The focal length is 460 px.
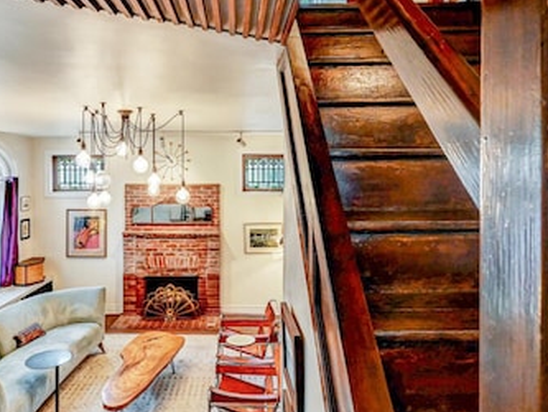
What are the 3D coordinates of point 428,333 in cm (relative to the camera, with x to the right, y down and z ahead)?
(37, 31, 121)

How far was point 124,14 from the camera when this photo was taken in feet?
5.87

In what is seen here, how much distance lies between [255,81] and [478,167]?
270 centimetres

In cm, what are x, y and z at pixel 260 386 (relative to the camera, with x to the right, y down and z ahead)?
(-16, 180, 485)

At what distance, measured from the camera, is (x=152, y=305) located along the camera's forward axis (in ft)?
24.1

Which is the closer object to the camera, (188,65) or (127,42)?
(127,42)

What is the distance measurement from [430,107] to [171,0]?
134cm

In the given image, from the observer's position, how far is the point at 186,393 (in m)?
5.21

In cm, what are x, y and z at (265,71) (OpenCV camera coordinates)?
(-6, -83, 278)

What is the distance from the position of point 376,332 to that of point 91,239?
6.94 meters

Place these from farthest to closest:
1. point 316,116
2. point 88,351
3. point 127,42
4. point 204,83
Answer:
point 88,351
point 204,83
point 127,42
point 316,116

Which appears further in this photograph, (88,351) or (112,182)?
(112,182)

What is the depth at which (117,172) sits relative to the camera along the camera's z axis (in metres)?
7.29

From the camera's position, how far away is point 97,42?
81.7 inches

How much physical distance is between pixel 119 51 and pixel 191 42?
404 millimetres

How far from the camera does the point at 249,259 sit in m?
7.54

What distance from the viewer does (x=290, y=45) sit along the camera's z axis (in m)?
1.98

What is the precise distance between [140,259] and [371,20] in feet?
22.2

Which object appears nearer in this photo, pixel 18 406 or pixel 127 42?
pixel 127 42

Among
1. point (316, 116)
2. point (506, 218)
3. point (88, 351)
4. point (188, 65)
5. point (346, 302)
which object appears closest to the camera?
point (506, 218)

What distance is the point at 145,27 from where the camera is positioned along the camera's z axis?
1.93 metres

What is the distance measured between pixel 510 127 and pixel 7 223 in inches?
291

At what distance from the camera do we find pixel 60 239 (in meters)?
7.32
